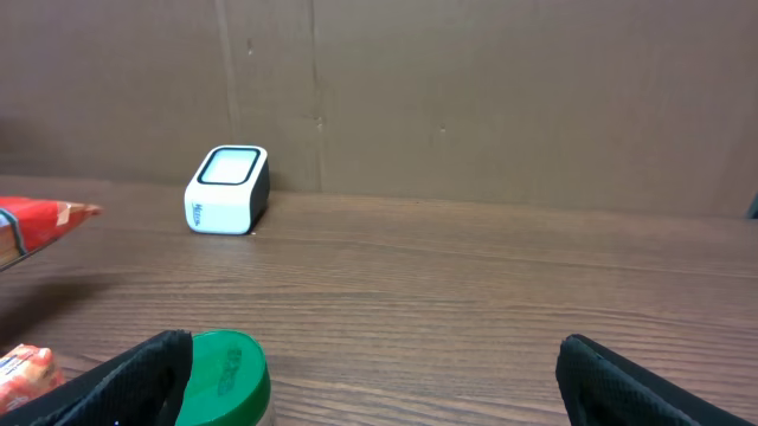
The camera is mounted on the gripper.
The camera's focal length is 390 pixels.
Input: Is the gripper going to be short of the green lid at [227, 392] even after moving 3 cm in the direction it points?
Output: Yes.
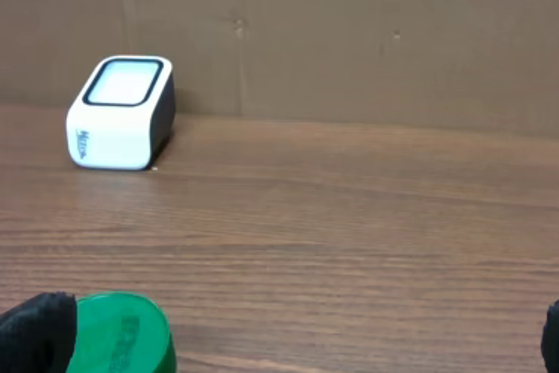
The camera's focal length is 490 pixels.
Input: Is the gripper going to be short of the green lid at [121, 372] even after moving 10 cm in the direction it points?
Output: No.
